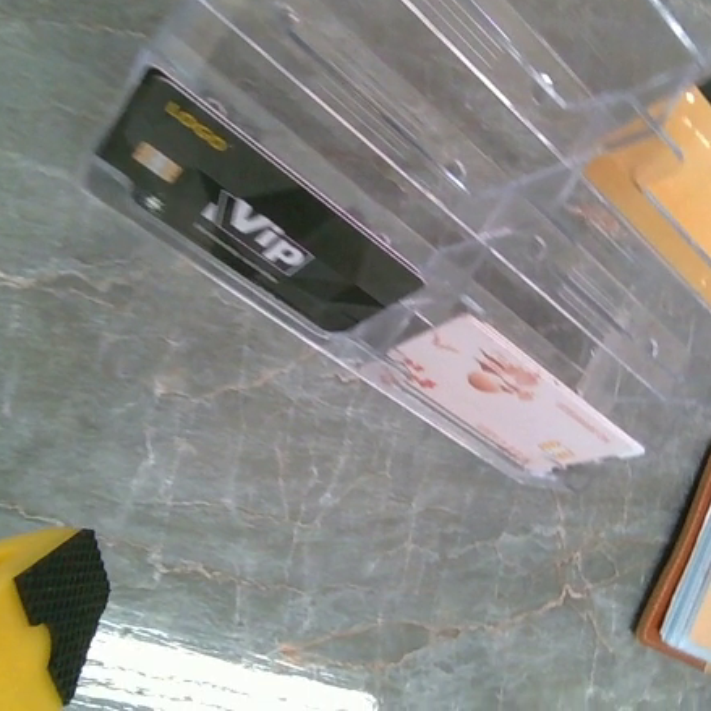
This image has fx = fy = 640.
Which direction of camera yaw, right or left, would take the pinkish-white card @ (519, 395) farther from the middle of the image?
left
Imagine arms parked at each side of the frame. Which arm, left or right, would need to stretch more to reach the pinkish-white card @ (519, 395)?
left
